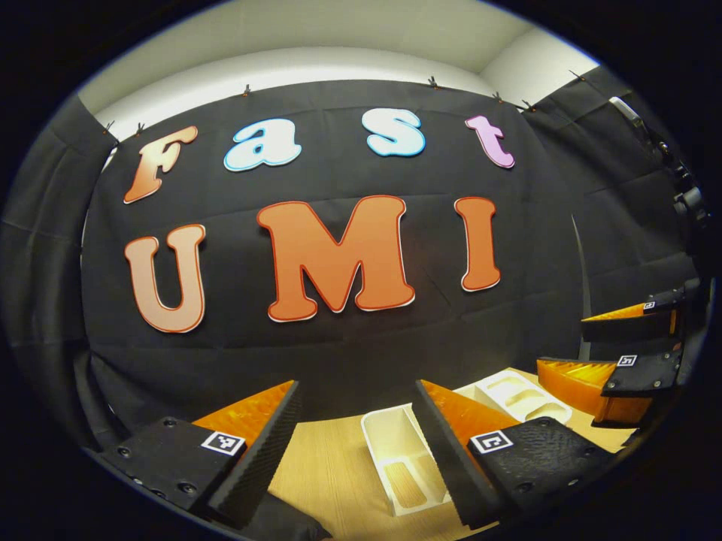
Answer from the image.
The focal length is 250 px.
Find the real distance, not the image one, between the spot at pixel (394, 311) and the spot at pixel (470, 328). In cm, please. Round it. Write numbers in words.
twenty-six centimetres
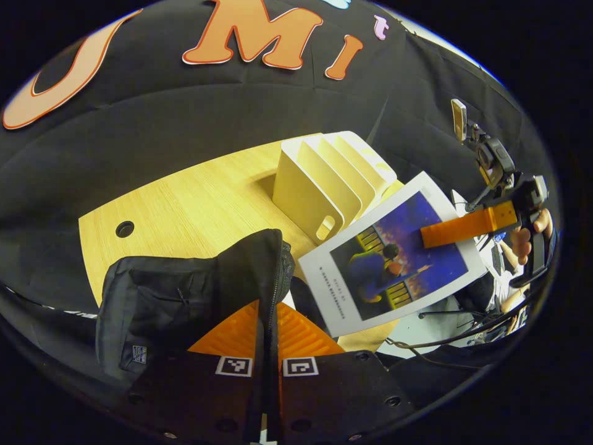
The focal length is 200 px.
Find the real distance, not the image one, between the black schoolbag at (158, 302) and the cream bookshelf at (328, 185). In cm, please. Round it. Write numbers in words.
forty-seven centimetres
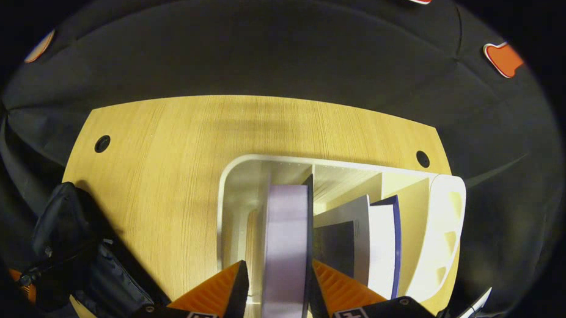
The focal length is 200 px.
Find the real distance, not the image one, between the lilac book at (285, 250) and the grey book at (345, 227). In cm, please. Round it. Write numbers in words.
six centimetres
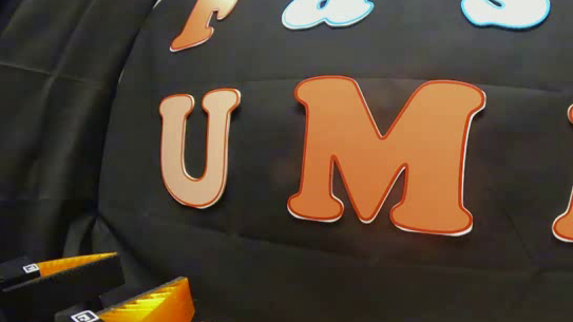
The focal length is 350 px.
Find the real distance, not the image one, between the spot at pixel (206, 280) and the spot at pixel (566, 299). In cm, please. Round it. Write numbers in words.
eighty-five centimetres
